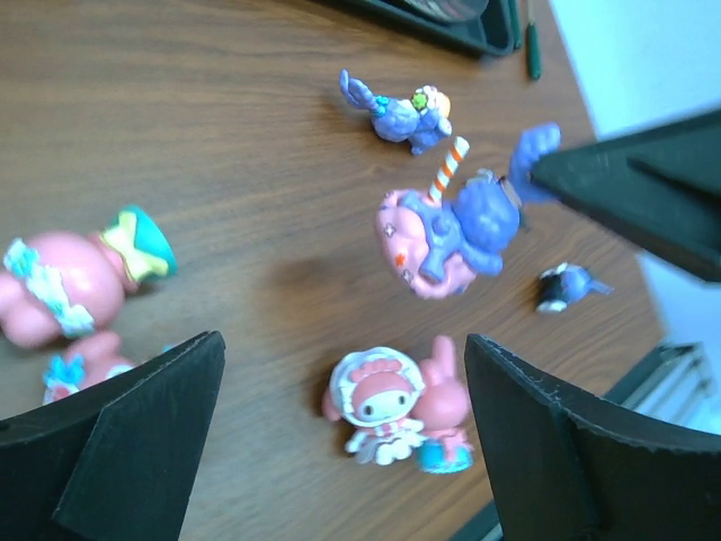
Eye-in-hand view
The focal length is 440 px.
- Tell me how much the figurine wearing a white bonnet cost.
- The photo doesn't show what that figurine cost, so I can't tell.
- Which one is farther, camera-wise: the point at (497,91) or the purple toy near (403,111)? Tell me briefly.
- My answer is the point at (497,91).
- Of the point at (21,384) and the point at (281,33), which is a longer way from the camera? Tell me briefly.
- The point at (281,33) is the farther one.
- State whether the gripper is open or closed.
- The gripper looks open, with its dark fingers spread apart.
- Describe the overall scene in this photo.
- Several small pink and purple-blue character figurines lie scattered on a brown wood-grain surface. Dark gripper parts reach in from the edges, and a purple figurine with a pink, ring-like piece and a striped straw appears near the one on the right. Part of a dark tray is visible at the top.
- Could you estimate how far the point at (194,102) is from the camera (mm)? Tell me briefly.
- Its depth is about 250 mm.
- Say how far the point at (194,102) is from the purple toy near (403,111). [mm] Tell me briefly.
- Around 137 mm, point to point.
